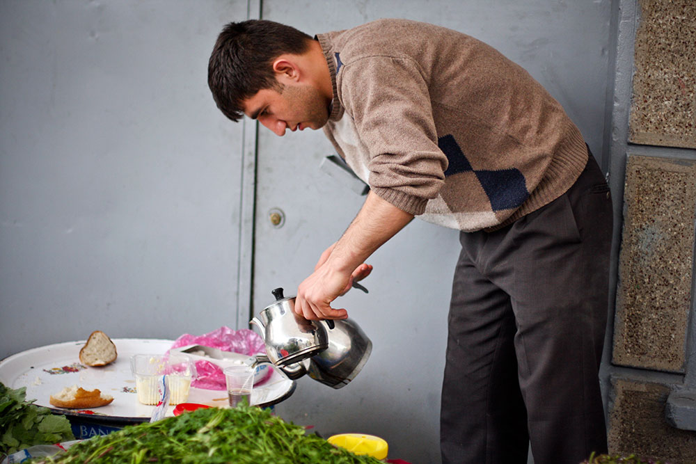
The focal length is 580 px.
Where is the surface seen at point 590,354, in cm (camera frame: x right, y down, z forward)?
(67, 34, 160)

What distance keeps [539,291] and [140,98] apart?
73.8 inches

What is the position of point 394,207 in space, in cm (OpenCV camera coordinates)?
(11, -6, 137)

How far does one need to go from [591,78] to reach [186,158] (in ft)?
5.50

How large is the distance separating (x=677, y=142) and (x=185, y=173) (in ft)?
6.38

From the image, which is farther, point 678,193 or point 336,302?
point 336,302

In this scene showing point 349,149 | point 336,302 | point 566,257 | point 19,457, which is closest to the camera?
point 19,457

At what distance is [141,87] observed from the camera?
255 centimetres

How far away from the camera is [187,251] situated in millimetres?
2598

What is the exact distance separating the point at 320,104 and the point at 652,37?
1.22 metres

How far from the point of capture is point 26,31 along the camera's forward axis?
253cm

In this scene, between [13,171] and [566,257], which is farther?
[13,171]

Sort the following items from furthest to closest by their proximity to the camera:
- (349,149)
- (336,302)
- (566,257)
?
(336,302) → (349,149) → (566,257)

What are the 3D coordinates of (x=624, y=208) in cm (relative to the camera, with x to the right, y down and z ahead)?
(99, -8, 209)

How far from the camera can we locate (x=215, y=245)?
2.58 metres

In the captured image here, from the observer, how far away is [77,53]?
2547 mm

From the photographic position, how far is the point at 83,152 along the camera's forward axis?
258 centimetres

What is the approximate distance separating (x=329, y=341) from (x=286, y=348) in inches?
6.8

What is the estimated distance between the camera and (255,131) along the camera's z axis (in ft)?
8.21

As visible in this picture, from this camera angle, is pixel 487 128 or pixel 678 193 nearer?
pixel 487 128

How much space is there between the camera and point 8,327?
2611mm

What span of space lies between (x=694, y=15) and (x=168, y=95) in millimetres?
2055

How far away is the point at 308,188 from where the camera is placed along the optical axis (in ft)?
8.18
